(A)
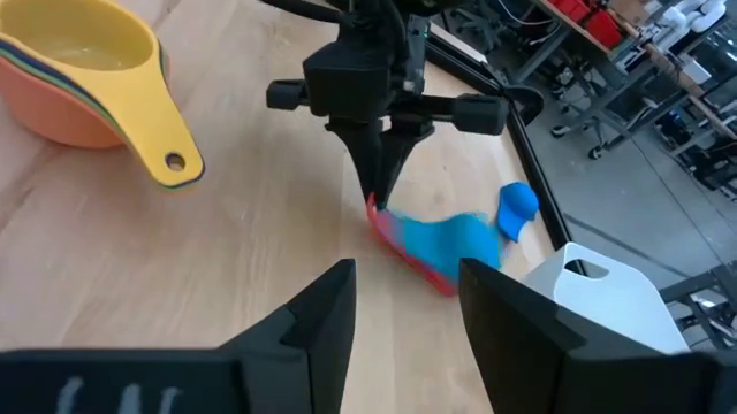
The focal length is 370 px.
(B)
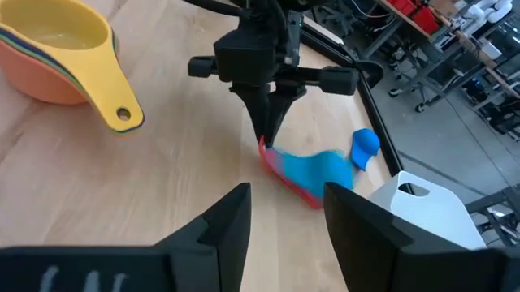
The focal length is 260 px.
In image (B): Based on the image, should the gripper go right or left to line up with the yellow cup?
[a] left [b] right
a
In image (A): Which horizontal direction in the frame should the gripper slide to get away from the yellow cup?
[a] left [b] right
b
